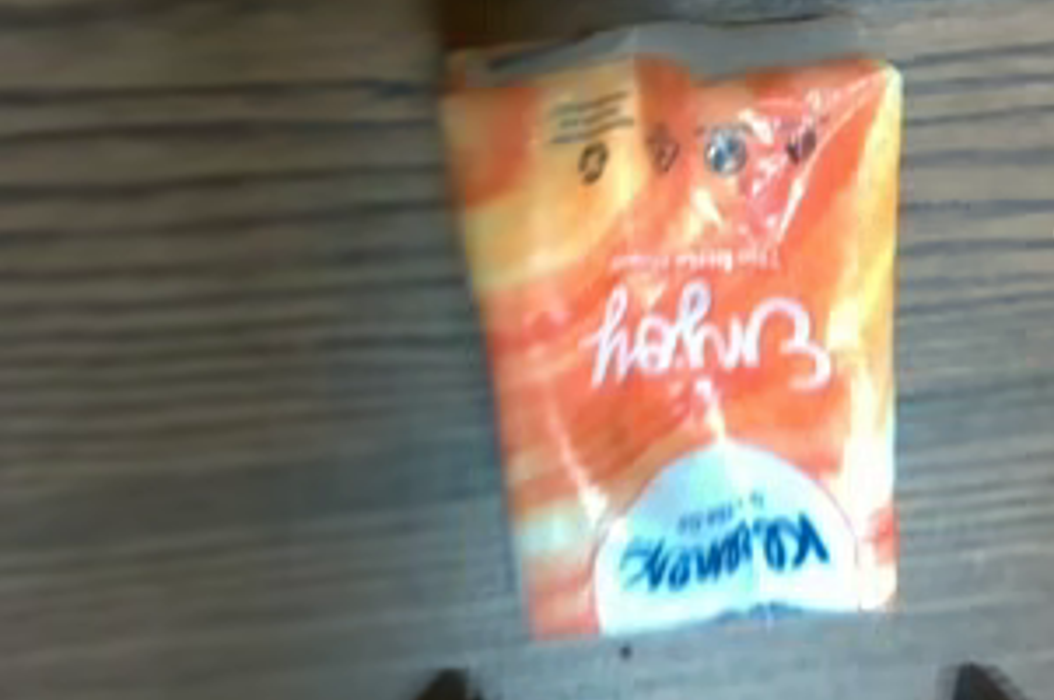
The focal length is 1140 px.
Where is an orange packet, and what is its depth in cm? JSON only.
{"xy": [670, 148], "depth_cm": 12.2}
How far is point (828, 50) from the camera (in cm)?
12.6
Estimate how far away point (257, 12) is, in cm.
13.8
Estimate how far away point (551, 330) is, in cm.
12.9
